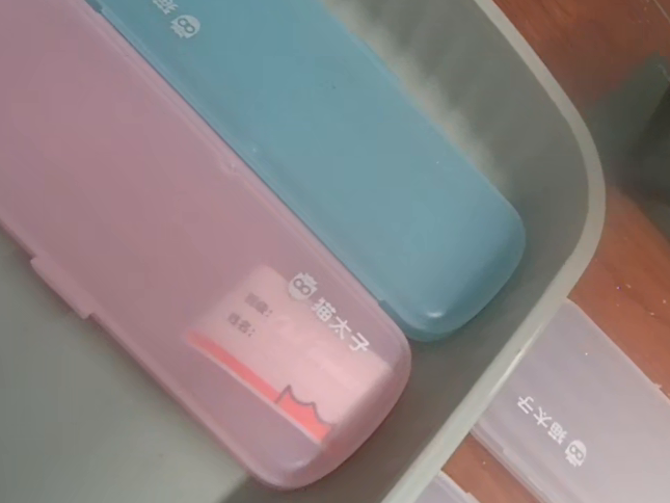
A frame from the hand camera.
1. How far apart are point column 5, row 306 and point column 14, row 433 in real space, point to point?
a) 2.3 cm
b) 4.2 cm
c) 7.8 cm
b) 4.2 cm
2. If I'm looking through this camera, how far away is point column 85, row 4?
a) 32.8 cm
b) 14.9 cm
a) 32.8 cm
3. camera to point column 5, row 306 distance pls
a) 29.2 cm
b) 18.5 cm
a) 29.2 cm
4. Please determine how far apart point column 247, row 51 and point column 605, row 51 are.
a) 95.8 cm
b) 20.4 cm
c) 44.1 cm
b) 20.4 cm
5. What distance separates point column 21, row 475 from the camera?
a) 9.7 cm
b) 19.2 cm
c) 13.7 cm
d) 27.1 cm
d) 27.1 cm
6. What's the z-distance of point column 508, row 286 from the camera?
a) 61.5 cm
b) 14.6 cm
c) 30.0 cm
c) 30.0 cm
